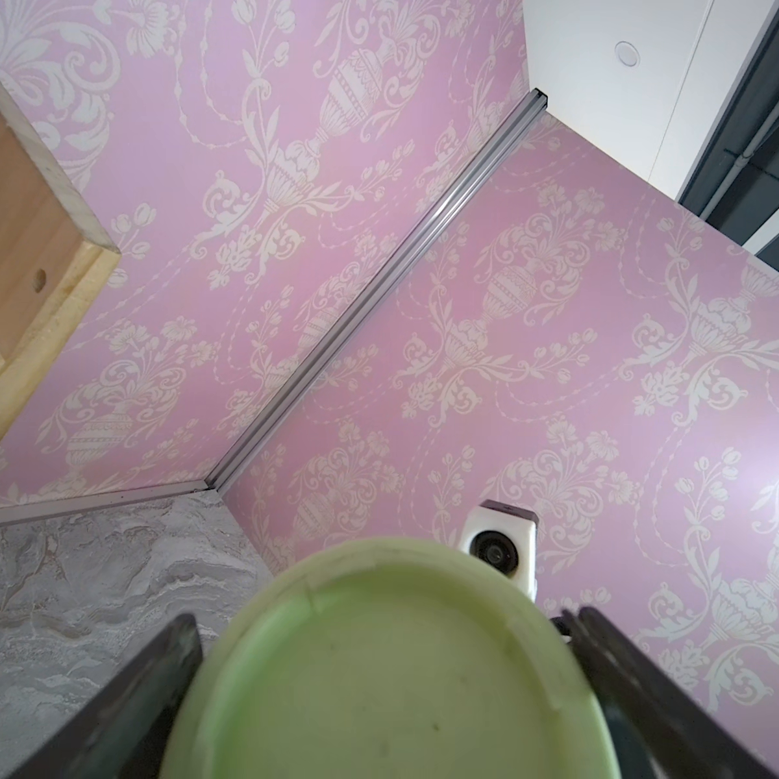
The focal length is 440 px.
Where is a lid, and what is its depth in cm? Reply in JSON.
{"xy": [390, 663], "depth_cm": 8.4}
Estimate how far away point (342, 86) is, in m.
0.516
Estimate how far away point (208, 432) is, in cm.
82.0
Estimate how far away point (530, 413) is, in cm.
75.9
